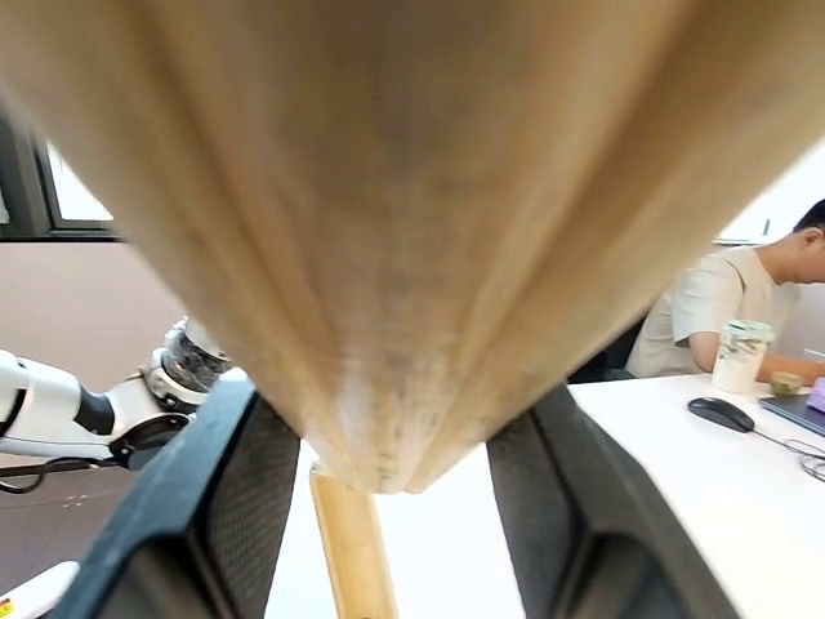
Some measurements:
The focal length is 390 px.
**Question:** How far does the cup extend at its longest in inches?
**Answer:** 5.9 inches

**Question:** Work out how far the cup located at (x=736, y=355) is from the mouse located at (x=723, y=412). Answer in inches.
**Answer:** 6.7 inches

